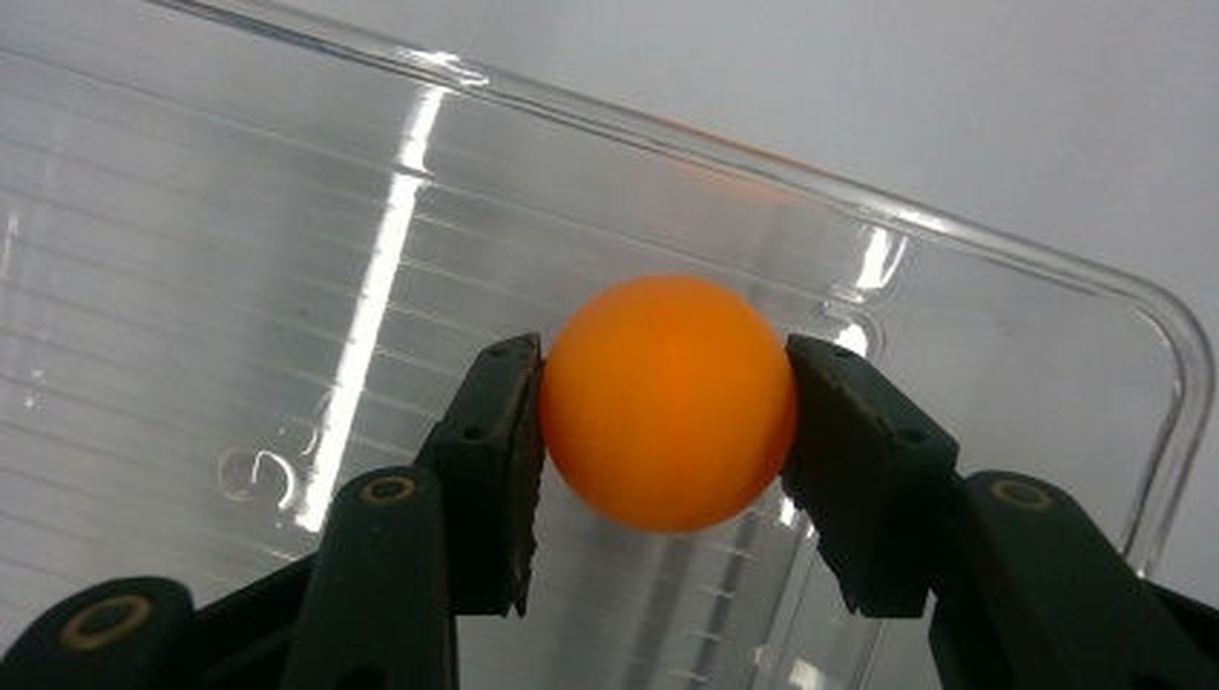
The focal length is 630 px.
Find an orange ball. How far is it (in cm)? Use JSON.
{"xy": [665, 375], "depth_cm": 8.0}
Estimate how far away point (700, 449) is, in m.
0.078
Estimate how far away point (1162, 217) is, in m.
0.142
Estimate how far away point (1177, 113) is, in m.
0.140
